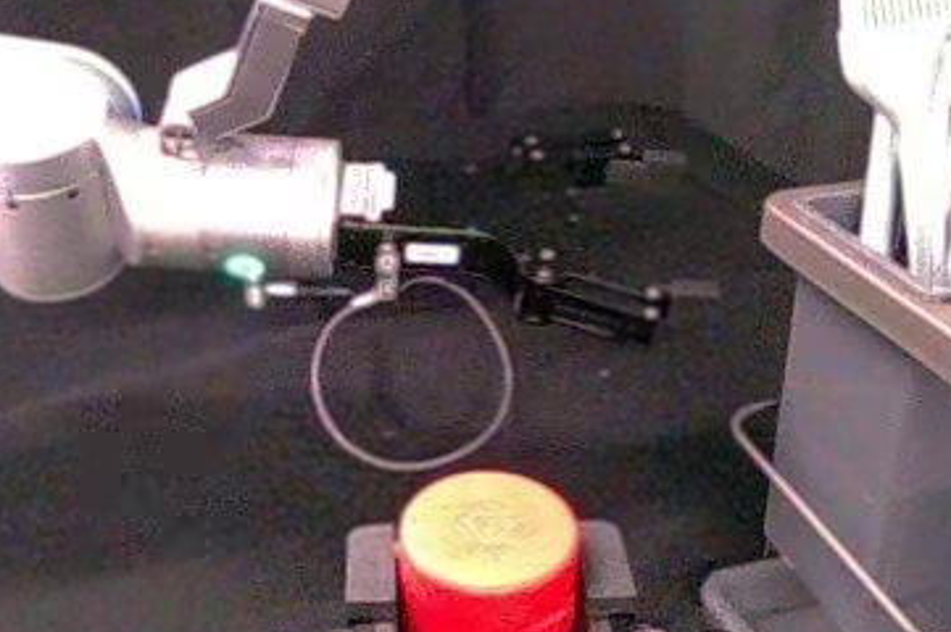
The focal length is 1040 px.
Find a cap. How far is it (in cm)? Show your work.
Pixel: (488, 614)
Edges: (399, 587), (583, 587)
Size in pixels = 583 - 399 = 184 px
Physical size ~ 2.4 cm
Depth = focal length * physical size / size in pixels = 1040 * 2.4 / 184 = 13.6 cm
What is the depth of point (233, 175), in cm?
39.2
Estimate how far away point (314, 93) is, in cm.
83.0
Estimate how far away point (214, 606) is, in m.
0.376
